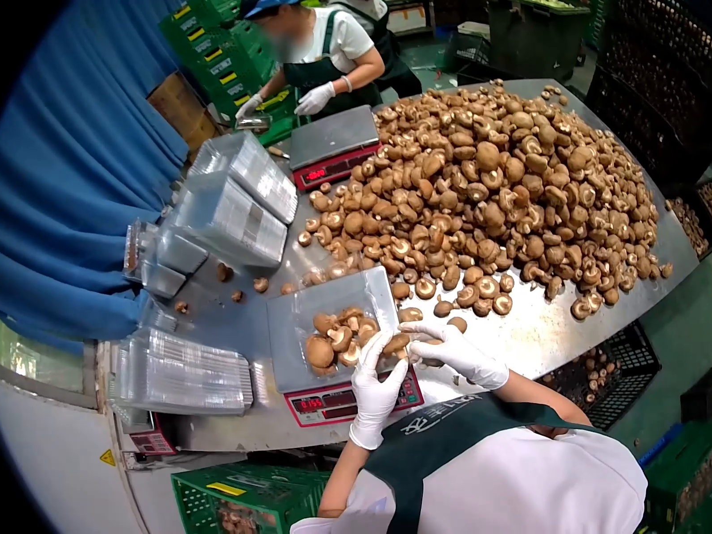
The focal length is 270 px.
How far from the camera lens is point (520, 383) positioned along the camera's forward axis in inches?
12.90

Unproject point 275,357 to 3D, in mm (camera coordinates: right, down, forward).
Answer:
(-178, 195, 557)

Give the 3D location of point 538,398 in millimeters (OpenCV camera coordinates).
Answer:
(270, 200, 310)

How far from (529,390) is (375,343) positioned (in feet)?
0.814

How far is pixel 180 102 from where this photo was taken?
1.301 meters

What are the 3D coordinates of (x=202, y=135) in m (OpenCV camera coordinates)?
(-1.047, -0.866, 1.460)

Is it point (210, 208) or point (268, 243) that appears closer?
point (210, 208)

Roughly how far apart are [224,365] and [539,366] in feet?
2.447

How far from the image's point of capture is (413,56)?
2.446m

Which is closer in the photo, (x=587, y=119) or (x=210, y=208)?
(x=210, y=208)

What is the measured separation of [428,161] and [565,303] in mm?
486

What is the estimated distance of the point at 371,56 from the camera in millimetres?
792

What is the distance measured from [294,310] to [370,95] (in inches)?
35.88

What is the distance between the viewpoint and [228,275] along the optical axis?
0.841m

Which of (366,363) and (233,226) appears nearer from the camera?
(366,363)

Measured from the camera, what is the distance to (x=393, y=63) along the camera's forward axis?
1313 mm

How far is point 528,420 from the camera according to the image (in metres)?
0.264

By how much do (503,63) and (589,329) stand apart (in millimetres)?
2868

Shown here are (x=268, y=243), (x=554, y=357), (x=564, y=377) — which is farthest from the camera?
(x=564, y=377)

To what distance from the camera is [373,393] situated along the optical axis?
35.2 centimetres

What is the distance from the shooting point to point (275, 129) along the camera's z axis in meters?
1.517

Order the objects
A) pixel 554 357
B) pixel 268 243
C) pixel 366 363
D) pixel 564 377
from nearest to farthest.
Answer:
pixel 366 363 → pixel 554 357 → pixel 268 243 → pixel 564 377

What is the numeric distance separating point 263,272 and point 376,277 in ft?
1.366
